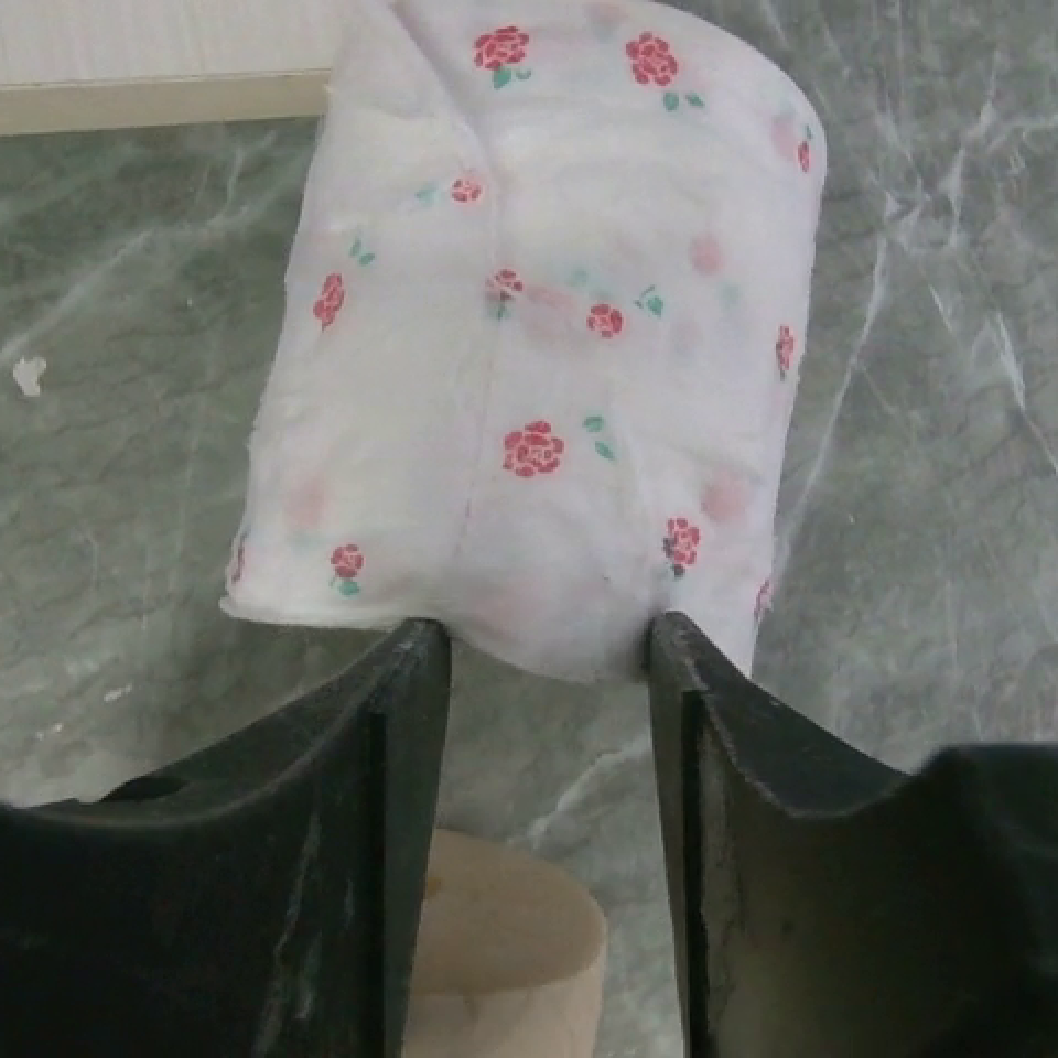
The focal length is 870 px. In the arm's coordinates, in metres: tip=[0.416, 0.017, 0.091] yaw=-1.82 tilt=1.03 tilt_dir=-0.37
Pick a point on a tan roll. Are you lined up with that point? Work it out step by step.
Tan roll: pixel (503, 959)
Spot straight below the gripper: (567, 620)
Error right in the picture: about -0.010 m
Error up in the picture: about -0.053 m
Picture right, in the arm's axes = (cos(yaw), sin(yaw)) = (cos(-1.82), sin(-1.82)) = (-0.247, -0.969)
Picture up, in the arm's axes = (-sin(yaw), cos(yaw)) = (0.969, -0.247)
Move = error right * picture right + error up * picture up = -0.010 * (-0.247, -0.969) + (-0.053) * (0.969, -0.247) = (-0.049, 0.023) m
Goal = tip + move = (0.416, 0.017) + (-0.049, 0.023) = (0.367, 0.040) m
Length of the move = sqrt((-0.049)^2 + 0.023^2) = 0.054 m
Lined up (within 0.02 m)? 0.054 >= 0.02, so no
